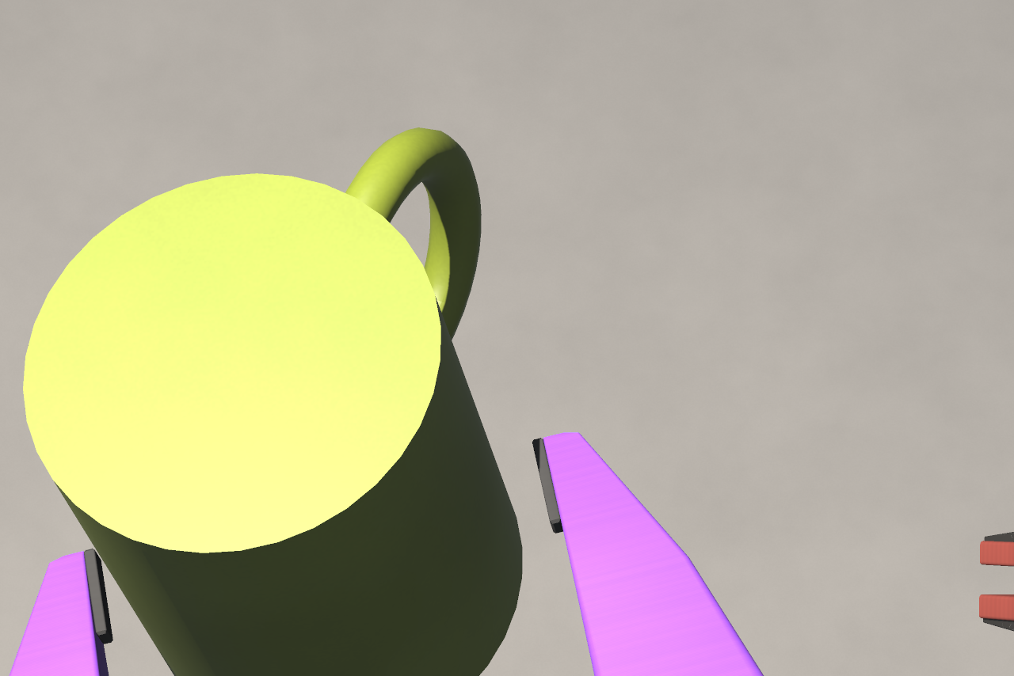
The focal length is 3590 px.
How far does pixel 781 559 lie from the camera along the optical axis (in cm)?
184.5

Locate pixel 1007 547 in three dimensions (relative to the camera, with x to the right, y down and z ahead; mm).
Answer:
(126, 53, 906)

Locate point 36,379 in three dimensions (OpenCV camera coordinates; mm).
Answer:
(-82, 7, 623)

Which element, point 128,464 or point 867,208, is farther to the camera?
point 867,208

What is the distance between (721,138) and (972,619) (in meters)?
0.308

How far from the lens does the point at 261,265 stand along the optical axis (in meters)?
0.626

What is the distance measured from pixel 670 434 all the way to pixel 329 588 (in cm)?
126.2

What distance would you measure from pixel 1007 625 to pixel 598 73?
1.096m

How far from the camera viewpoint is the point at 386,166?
2.142ft

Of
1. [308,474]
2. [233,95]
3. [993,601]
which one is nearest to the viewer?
[308,474]

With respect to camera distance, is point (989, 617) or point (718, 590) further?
point (718, 590)

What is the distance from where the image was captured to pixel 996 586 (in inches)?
72.33

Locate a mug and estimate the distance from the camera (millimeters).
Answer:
(284,423), 611 millimeters

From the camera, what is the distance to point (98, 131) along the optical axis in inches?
77.32

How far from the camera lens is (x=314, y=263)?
62.5 centimetres

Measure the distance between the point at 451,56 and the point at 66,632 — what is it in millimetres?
1356

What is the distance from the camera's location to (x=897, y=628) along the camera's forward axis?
1.827 meters

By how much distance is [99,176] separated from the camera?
6.401 feet
